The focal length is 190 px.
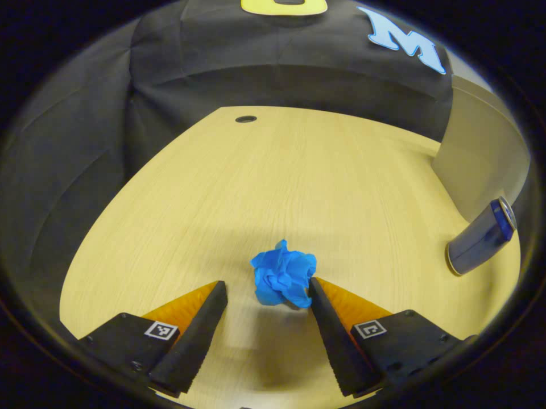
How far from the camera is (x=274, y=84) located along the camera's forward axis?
62.1 centimetres

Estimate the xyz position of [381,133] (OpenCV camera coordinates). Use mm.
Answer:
(325, -238, 435)

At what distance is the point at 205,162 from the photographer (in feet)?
1.058

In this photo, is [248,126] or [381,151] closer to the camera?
[381,151]

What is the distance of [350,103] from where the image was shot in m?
0.618

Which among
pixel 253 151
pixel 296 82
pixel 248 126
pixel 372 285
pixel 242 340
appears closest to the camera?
pixel 242 340

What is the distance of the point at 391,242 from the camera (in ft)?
0.638

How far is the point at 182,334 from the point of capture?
0.061 m

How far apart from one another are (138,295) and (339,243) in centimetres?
24.7

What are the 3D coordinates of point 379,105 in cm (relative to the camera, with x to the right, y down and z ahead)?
(47.0, -48.7, 57.8)

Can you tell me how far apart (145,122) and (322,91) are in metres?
1.076

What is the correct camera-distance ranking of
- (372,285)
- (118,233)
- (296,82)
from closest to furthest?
(372,285), (118,233), (296,82)

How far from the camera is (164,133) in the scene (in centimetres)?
93.4

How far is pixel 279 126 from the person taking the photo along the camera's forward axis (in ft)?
1.428

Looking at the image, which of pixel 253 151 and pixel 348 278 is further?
pixel 253 151

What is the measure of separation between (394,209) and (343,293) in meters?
0.192

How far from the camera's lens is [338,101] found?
627mm

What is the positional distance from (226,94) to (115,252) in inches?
34.83

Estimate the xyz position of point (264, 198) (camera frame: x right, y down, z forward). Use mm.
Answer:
(-12, -9, 252)

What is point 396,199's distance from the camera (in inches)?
9.83

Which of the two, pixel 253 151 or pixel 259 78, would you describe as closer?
pixel 253 151

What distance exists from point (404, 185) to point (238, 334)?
35.8 centimetres

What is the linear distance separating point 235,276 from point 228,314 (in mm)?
47
